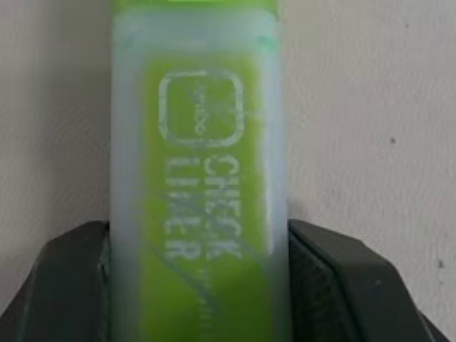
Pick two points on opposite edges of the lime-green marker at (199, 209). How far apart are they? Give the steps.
Actual size ≈ 2.3 cm
Edge pixels: (111, 209), (284, 209)
Apparent size = 284 - 111 = 173 px
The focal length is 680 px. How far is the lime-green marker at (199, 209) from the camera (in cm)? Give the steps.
Distance = focal length * actual size / apparent size = 680 * 2.3 / 173 = 9.0 cm
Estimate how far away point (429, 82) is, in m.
0.11
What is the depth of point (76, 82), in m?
0.11
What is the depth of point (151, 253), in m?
0.09
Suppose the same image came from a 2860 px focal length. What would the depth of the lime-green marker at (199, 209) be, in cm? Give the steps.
Distance = focal length * actual size / apparent size = 2860 * 2.3 / 173 = 38.0 cm
